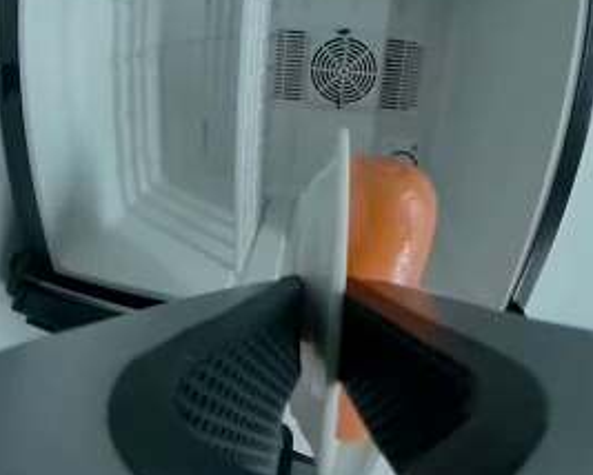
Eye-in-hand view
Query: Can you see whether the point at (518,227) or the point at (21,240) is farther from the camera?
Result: The point at (21,240).
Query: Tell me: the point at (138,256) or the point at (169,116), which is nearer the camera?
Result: The point at (138,256).
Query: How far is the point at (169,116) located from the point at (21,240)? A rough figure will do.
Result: 230 mm.
